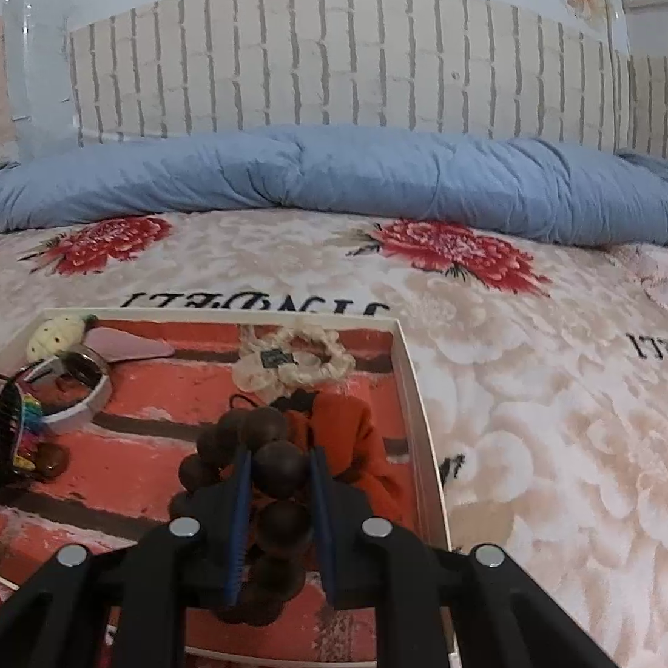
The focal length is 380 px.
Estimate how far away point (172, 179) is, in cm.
63.2
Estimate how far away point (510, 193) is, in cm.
51.7
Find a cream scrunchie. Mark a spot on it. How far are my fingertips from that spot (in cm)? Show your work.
Where the fingertips would meet: at (281, 461), depth ≈ 12.9 cm
Cream scrunchie: at (269, 369), depth ≈ 26.0 cm
Forward = object depth - fingertip depth = 26.0 - 12.9 = 13.1 cm
Right of the fingertips ≈ -0.8 cm
Down from the fingertips ≈ -2.9 cm
Total distance = √(forward² + right² + down²) = √(13.1² + (-0.8)² + (-2.9)²) = 13.4 cm
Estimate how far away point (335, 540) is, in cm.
7.4
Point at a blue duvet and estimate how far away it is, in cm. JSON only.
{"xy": [535, 188], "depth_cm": 50.6}
